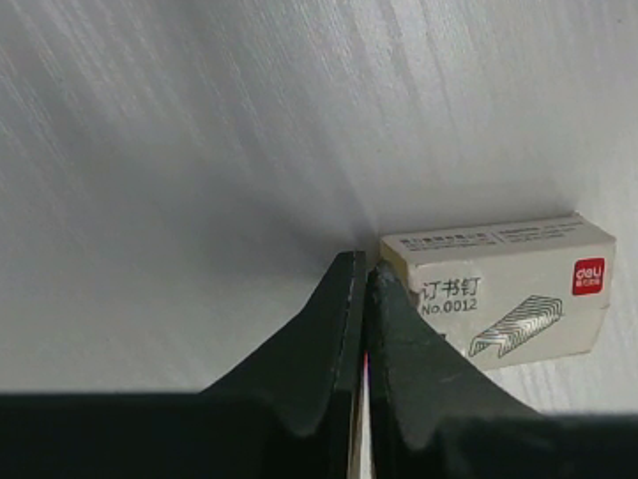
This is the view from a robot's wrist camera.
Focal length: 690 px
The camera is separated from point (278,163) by 134 mm.
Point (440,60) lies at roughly 135 mm from the camera.
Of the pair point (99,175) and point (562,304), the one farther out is point (562,304).
